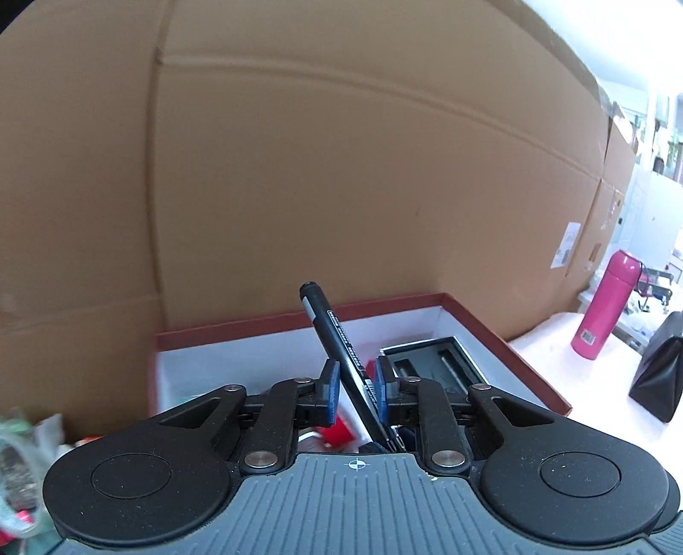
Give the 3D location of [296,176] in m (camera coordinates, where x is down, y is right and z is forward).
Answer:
(-0.076, -0.038, 0.204)

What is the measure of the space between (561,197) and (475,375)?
309 millimetres

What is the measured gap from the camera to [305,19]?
14.6 centimetres

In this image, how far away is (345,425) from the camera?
230 millimetres

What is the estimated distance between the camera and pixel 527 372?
0.241 meters

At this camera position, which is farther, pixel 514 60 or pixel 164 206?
pixel 514 60

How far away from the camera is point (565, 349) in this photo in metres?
0.466

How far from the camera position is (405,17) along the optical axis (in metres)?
0.170

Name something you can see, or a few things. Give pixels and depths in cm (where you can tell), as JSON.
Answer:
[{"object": "black marker pen", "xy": [328, 324], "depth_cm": 14.3}, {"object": "black bag", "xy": [657, 375]}, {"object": "tall cardboard wall", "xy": [341, 171], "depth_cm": 21.7}, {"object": "dark tray insert", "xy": [430, 358], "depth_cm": 29.1}, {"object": "open red box", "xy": [503, 355], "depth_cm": 26.5}, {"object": "pink bottle", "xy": [606, 307], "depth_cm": 40.2}]

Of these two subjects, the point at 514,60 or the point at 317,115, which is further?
the point at 514,60

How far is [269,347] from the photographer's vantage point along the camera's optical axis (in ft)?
0.836

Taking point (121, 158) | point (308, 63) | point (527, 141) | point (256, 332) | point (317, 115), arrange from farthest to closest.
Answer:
point (527, 141) → point (256, 332) → point (317, 115) → point (308, 63) → point (121, 158)

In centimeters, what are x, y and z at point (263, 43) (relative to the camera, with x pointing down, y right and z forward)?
(-14.9, -5.5, 14.4)

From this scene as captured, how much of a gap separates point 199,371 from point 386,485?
221 millimetres

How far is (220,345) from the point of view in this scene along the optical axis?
0.758 ft

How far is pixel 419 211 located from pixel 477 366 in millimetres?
159

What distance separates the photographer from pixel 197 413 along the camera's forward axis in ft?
0.262
